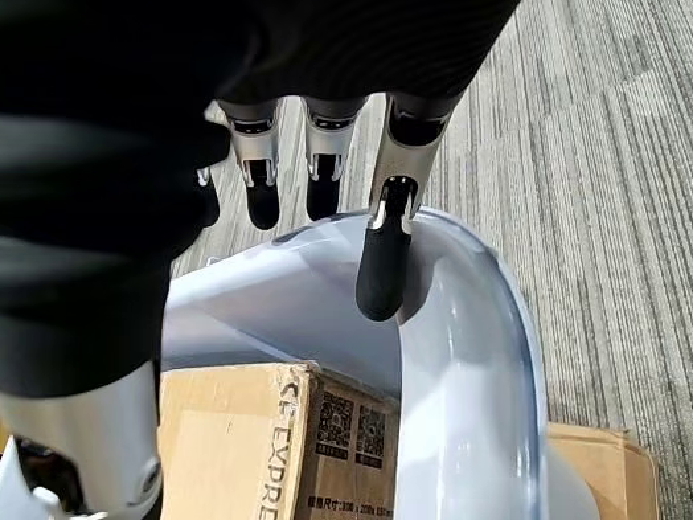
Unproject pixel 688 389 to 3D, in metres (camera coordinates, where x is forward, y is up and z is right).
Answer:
(0.440, -0.129, 0.334)

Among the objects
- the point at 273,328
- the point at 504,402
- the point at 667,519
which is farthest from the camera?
the point at 667,519

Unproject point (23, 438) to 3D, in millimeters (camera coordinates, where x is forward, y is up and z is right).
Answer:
(55, -26, -47)

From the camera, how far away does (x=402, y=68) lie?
7.8 centimetres

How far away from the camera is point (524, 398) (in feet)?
0.284

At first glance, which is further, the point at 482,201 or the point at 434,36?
the point at 482,201

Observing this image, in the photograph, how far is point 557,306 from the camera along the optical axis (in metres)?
0.549

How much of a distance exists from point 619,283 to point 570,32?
17.22 inches

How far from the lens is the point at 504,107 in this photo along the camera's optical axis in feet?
2.432

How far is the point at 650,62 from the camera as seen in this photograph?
62.0 centimetres

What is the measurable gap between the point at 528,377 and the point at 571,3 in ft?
2.801

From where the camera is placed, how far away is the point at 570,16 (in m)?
0.737

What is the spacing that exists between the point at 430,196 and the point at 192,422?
2.045 ft

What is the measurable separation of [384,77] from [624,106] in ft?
2.186

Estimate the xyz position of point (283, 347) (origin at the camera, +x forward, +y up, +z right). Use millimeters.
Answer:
(202, -43, -31)

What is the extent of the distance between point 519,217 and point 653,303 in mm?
201

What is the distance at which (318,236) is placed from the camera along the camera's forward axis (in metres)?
0.149

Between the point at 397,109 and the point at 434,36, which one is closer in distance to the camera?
the point at 434,36

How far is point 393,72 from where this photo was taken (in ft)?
0.258

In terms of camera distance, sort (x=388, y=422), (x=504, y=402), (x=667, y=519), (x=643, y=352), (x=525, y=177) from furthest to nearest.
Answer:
1. (x=525, y=177)
2. (x=643, y=352)
3. (x=667, y=519)
4. (x=388, y=422)
5. (x=504, y=402)

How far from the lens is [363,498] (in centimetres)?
18.4

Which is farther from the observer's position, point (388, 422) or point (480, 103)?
point (480, 103)

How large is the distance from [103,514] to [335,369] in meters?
0.147
